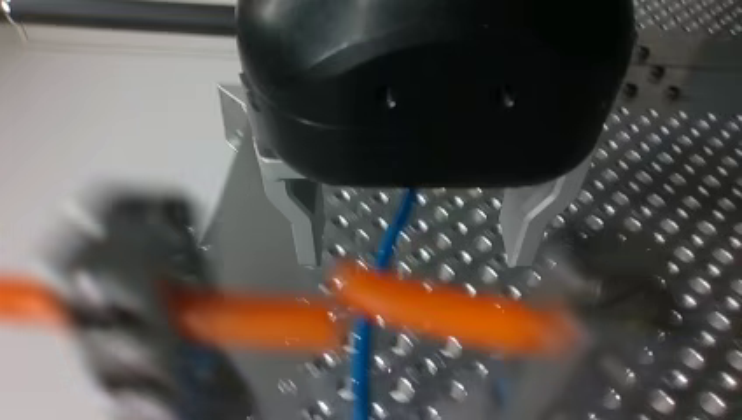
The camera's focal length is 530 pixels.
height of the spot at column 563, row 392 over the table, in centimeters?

0.0 centimeters

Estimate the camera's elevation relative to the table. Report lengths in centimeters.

18.5 centimeters

